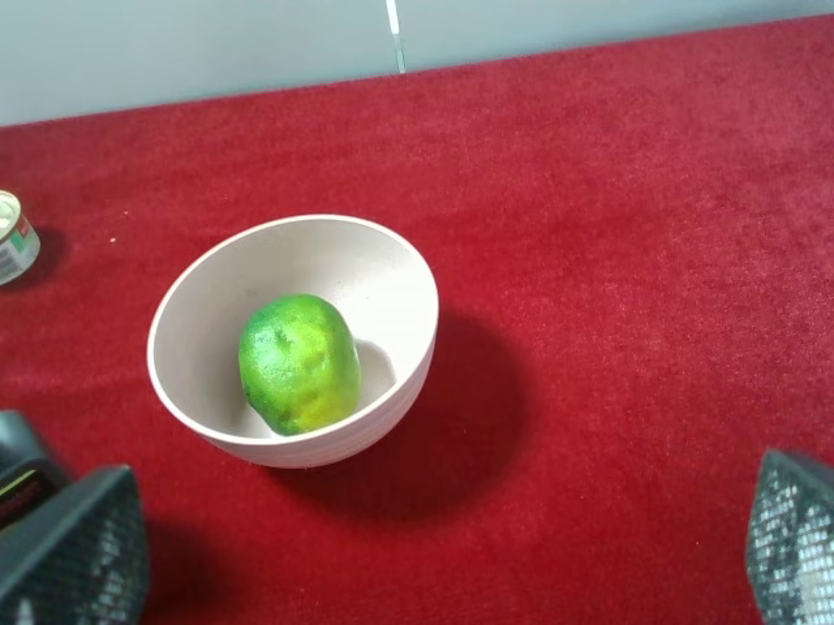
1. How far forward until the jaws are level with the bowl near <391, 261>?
32.1 cm
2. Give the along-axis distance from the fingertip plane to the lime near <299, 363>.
26.3 cm
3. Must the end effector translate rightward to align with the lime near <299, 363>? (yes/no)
no
